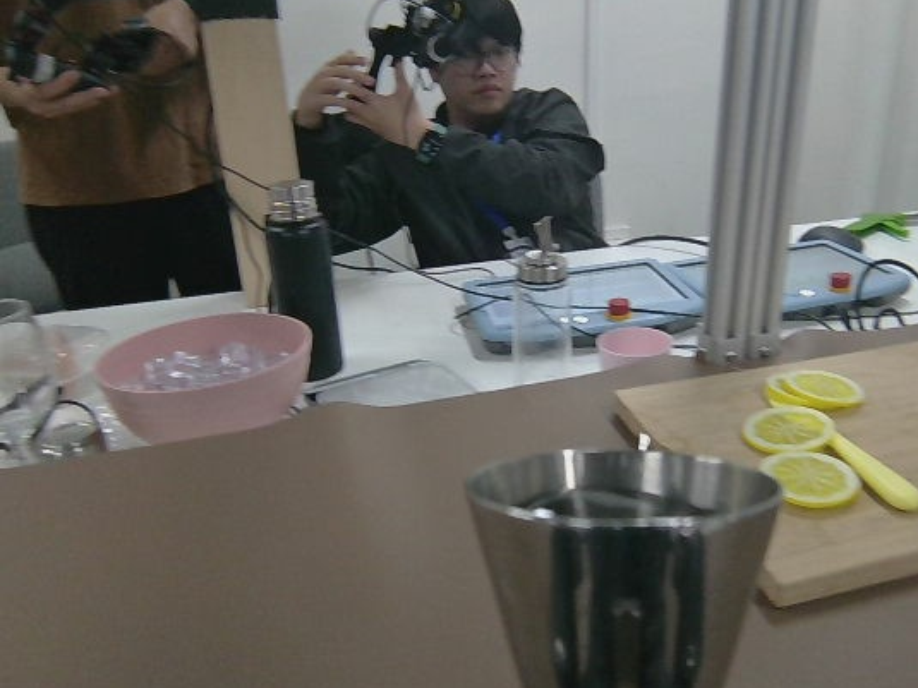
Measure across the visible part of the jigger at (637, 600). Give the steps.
Actual span ≈ 4.8 cm
Edges: (498, 600), (747, 600)
Span in pixels = 747 - 498 = 249 px
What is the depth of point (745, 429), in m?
0.543
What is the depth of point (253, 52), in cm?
107.1
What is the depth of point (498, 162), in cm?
132.3
